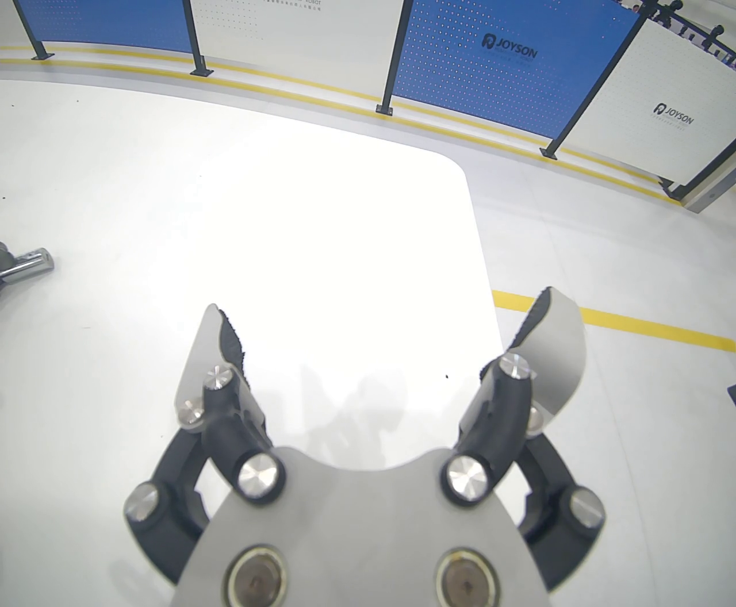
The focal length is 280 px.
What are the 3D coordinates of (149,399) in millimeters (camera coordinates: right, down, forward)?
(-147, 74, 180)

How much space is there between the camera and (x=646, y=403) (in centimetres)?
112.6

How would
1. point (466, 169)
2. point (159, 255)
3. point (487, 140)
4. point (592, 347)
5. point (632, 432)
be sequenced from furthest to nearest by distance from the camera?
point (487, 140) > point (466, 169) > point (592, 347) > point (632, 432) > point (159, 255)

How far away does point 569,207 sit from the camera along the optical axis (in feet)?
6.29

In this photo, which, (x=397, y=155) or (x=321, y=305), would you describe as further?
(x=397, y=155)

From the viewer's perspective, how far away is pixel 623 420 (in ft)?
3.50

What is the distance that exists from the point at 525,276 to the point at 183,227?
1.59m

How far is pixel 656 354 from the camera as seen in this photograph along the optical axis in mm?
1295

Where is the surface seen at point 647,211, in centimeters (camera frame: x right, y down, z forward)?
(231.9, -65.2, 211.3)

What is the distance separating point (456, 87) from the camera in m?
2.14

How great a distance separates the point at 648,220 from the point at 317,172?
2893 millimetres

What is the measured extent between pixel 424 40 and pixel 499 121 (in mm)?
894

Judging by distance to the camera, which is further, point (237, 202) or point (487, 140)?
point (487, 140)

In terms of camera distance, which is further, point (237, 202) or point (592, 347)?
point (592, 347)

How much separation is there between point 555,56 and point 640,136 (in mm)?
1071

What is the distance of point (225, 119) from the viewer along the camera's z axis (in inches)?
14.89

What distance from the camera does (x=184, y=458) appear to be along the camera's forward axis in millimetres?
75

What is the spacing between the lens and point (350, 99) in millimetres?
2208

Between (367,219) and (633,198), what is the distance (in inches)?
119.80

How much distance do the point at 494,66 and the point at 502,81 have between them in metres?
0.14

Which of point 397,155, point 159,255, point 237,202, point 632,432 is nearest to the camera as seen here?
point 159,255

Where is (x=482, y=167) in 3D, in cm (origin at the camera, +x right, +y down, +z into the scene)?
(86.7, -91.4, 200.8)

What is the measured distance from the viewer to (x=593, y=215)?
75.21 inches
